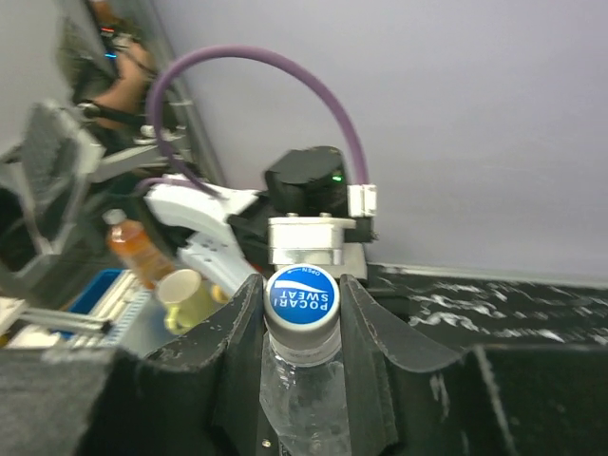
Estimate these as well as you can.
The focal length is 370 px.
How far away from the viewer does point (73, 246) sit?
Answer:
about 235.3 centimetres
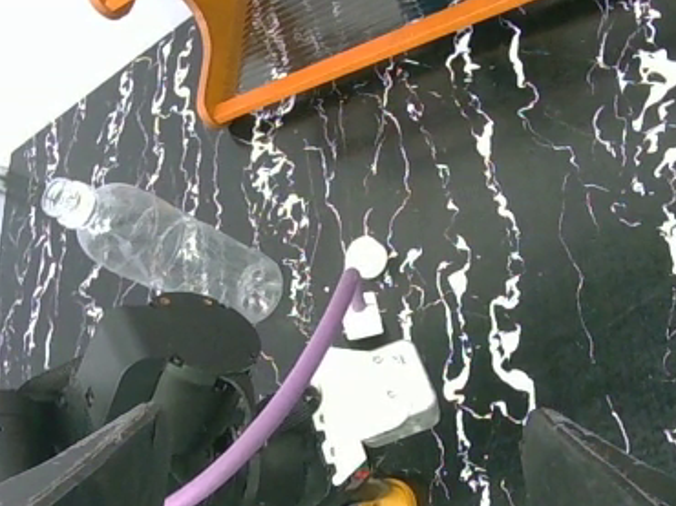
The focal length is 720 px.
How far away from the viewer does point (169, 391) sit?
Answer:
about 30.3 centimetres
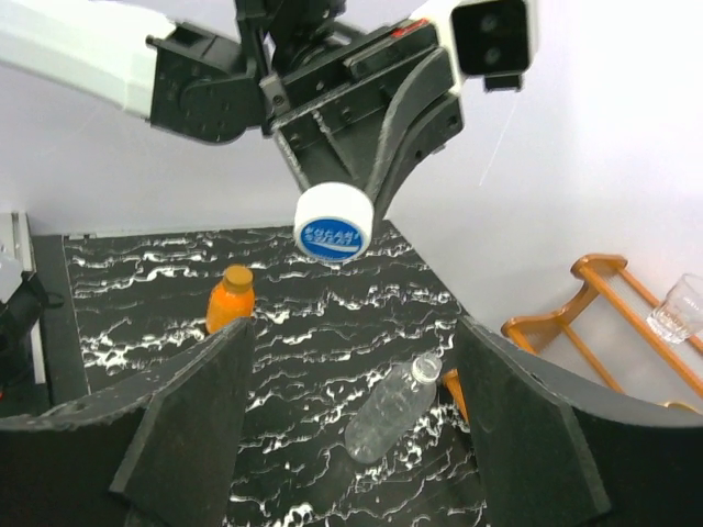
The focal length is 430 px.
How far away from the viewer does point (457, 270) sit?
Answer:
about 94.3 centimetres
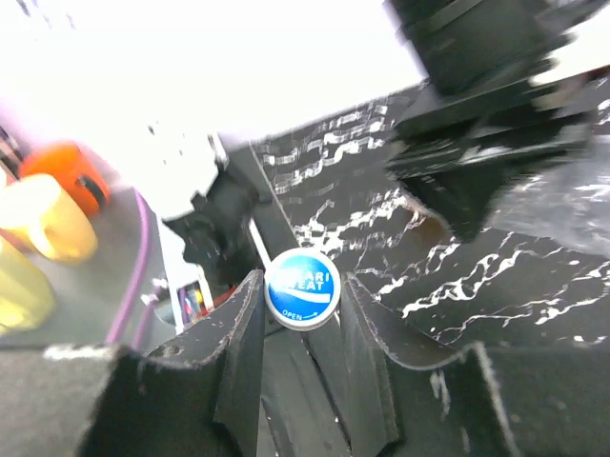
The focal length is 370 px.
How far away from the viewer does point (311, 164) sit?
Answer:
about 57.6 centimetres
